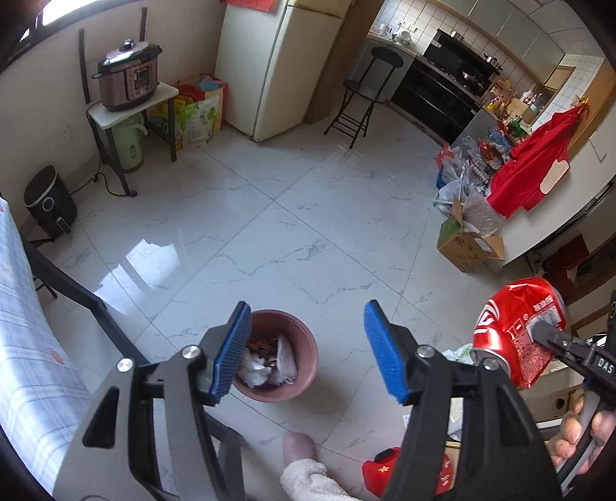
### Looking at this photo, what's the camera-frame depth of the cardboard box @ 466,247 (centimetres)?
About 122.1 cm.

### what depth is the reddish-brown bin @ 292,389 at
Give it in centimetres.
About 57.4 cm.

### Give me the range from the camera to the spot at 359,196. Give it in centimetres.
About 135.8 cm.

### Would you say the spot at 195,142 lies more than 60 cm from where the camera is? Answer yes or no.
Yes.

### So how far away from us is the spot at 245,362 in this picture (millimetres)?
About 607 mm.

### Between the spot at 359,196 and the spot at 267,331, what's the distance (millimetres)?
About 959 mm.

